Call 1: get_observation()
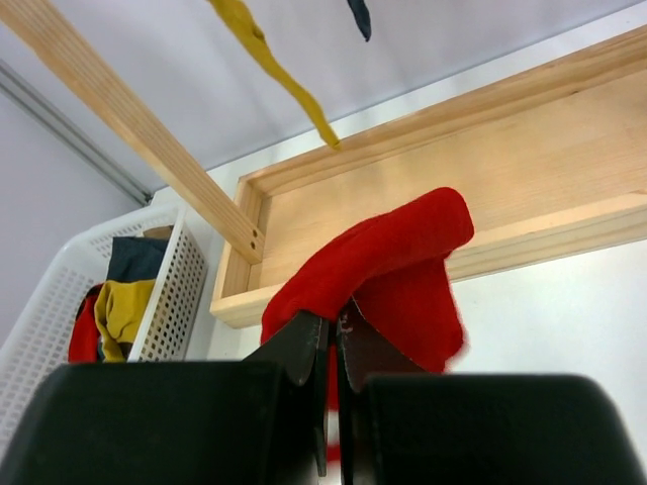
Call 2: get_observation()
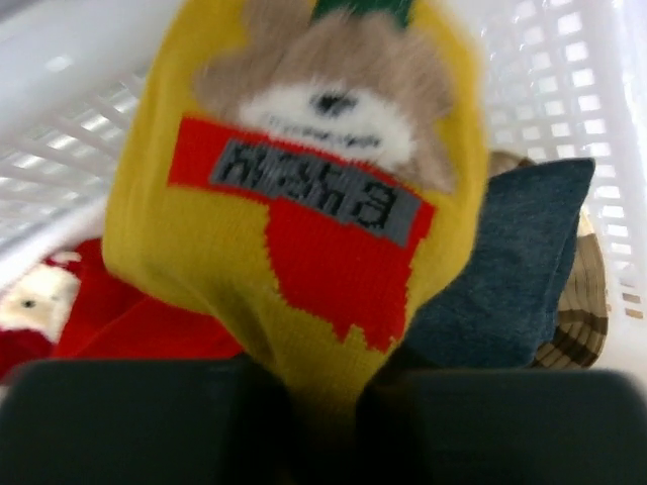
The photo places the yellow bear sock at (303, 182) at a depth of 7.2 centimeters.
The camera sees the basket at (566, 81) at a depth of 15.1 centimeters.
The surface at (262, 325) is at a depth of 6.8 centimeters.
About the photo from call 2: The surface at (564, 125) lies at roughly 16.2 centimeters from the camera.
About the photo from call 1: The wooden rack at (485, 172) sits 47.1 centimeters from the camera.
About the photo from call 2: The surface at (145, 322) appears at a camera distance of 11.7 centimeters.
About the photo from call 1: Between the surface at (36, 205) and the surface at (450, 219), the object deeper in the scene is the surface at (36, 205).
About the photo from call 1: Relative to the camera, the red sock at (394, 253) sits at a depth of 12.9 centimeters.
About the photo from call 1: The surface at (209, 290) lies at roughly 57.0 centimeters from the camera.
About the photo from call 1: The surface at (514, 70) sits 56.5 centimeters from the camera.
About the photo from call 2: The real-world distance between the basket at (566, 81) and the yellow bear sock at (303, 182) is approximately 13.5 centimeters.
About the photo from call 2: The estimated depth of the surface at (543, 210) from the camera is 16.4 centimeters.
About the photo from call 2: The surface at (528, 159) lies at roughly 17.3 centimeters from the camera.
